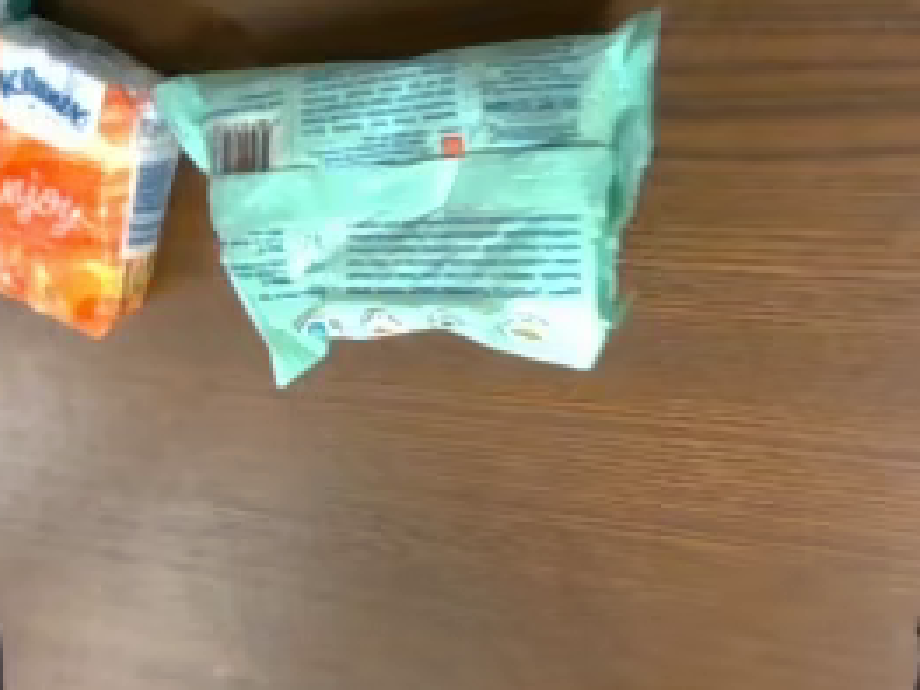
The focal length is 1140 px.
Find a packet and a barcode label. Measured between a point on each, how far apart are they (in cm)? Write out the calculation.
Packet: pixel (425, 180), depth ≈ 24.9 cm
Barcode label: pixel (239, 138), depth ≈ 26.7 cm
Difference in the image plane ≈ 4.5 cm
Depth difference = 26.7 − 24.9 = 1.8 cm
Straight-line distance = √(difference in the image plane² + depth difference²) = √(4.5² + 1.8²) = 4.8 cm
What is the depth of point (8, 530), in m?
0.393
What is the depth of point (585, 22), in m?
0.262
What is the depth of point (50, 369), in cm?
36.2
